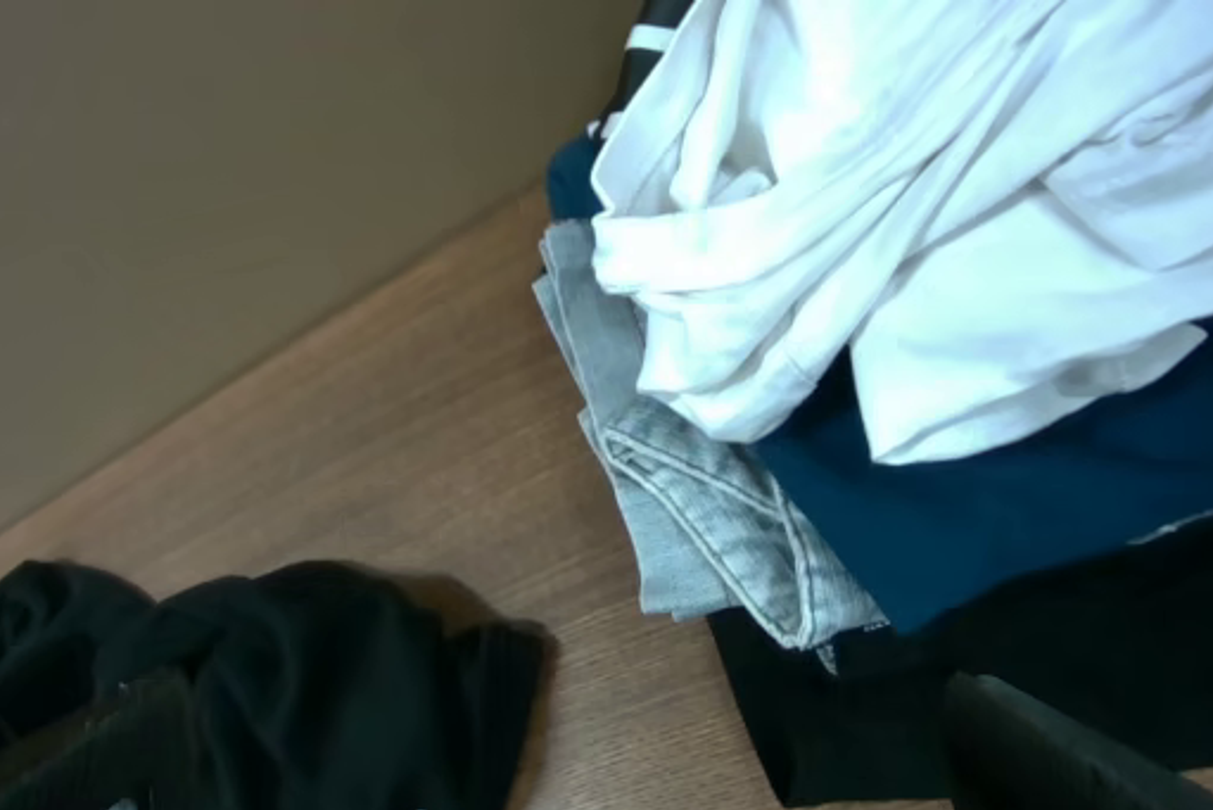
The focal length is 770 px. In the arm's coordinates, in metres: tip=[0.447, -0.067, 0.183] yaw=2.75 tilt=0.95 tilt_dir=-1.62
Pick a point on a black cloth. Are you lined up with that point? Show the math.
Black cloth: pixel (1176, 640)
Going straight down, the gripper lands at: (817, 761)
Gap right in the picture ≈ 0.099 m
Gap up in the picture ≈ 0.031 m
Picture right, in the arm's axes = (cos(yaw), sin(yaw)) = (cos(2.75), sin(2.75)) = (-0.924, 0.382)
Picture up, in the arm's axes = (-sin(yaw), cos(yaw)) = (-0.382, -0.924)
Move = gap right × picture right + gap up × picture up = 0.099 × (-0.924, 0.382) + 0.031 × (-0.382, -0.924) = (-0.103, 0.009) m
Goal = tip + move = (0.447, -0.067) + (-0.103, 0.009) = (0.344, -0.058) m
Distance to move = √((-0.103)² + 0.009²) = 0.103 m
Lined up (within 0.02 m)? 0.103 ≥ 0.02, so no
